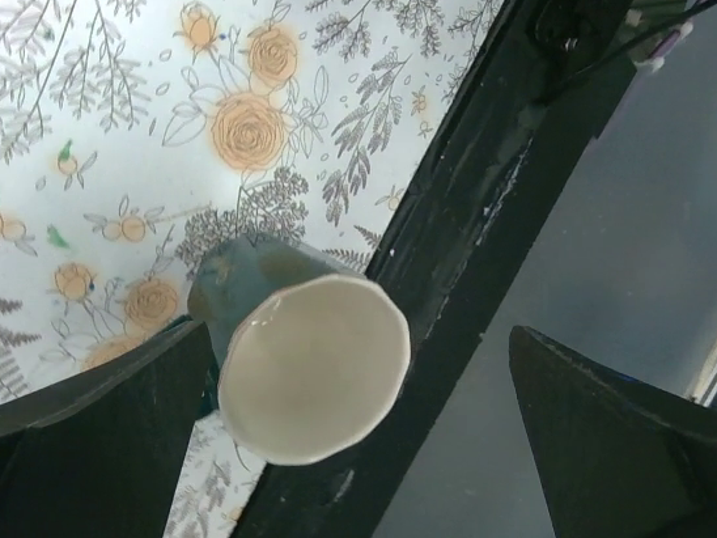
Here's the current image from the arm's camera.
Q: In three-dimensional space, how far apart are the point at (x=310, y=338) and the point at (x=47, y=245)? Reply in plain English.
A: A straight line from the point at (x=310, y=338) to the point at (x=47, y=245) would be 13.8 centimeters long.
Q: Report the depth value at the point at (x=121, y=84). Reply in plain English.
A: The z-distance from the camera to the point at (x=121, y=84) is 24.0 centimeters.
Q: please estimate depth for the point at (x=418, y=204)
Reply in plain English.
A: The point at (x=418, y=204) sits 34.3 centimeters from the camera.
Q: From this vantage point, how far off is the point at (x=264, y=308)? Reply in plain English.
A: The point at (x=264, y=308) is at a depth of 18.7 centimeters.
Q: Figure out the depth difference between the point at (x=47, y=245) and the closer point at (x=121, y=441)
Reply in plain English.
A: How much farther the point at (x=47, y=245) is than the point at (x=121, y=441) from the camera: 14.8 centimeters.
